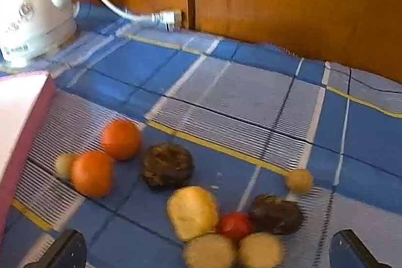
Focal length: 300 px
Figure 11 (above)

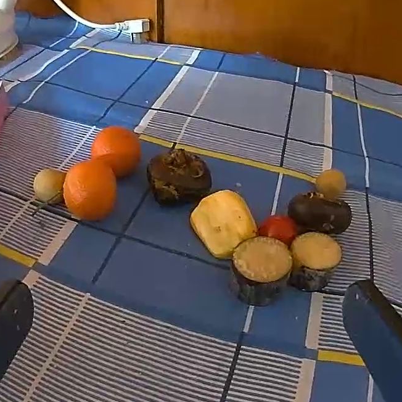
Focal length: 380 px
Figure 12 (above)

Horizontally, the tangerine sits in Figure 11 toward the left.
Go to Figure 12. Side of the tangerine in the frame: left.
